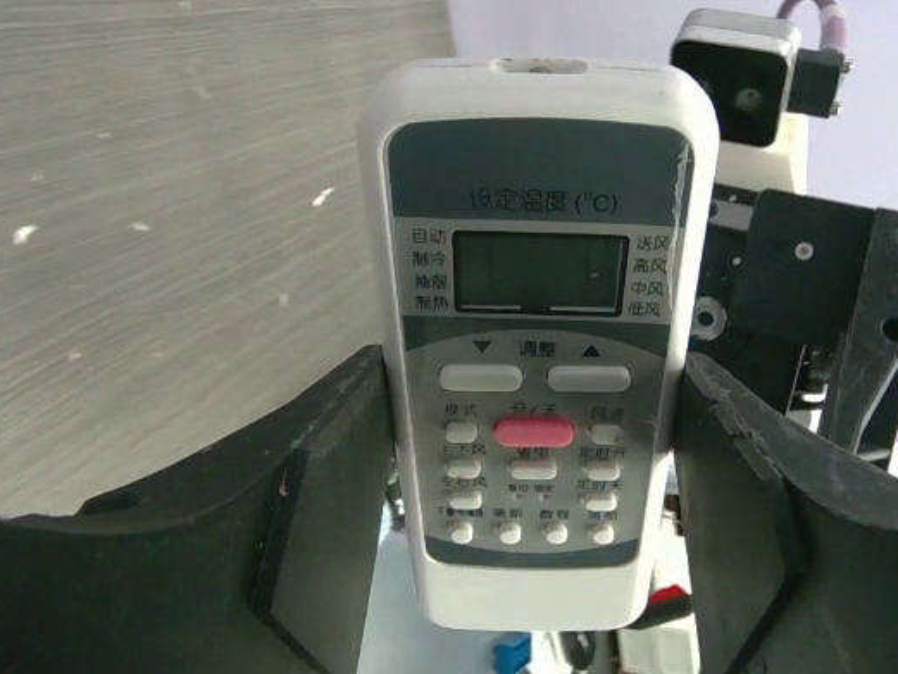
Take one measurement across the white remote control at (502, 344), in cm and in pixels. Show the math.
Actual size ≈ 4.9 cm
Opposite edges: (385, 344), (685, 344)
Size in pixels = 685 - 385 = 300 px
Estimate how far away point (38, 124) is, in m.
0.349
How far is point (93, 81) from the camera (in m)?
0.377
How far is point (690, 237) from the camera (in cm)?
11.2
